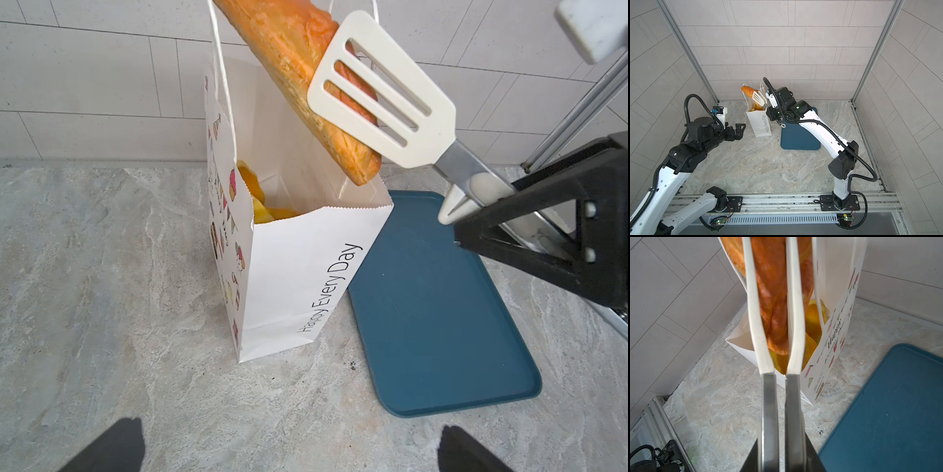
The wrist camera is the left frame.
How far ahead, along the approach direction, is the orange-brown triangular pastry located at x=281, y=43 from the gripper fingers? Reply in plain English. The remaining forward travel before the fingers are even with the orange-brown triangular pastry located at x=281, y=43 is 154 millimeters.
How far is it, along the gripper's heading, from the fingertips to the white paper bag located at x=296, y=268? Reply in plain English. Ignoring sideways offset, the white paper bag located at x=296, y=268 is ahead of the fingertips along the approach axis by 182 millimeters.
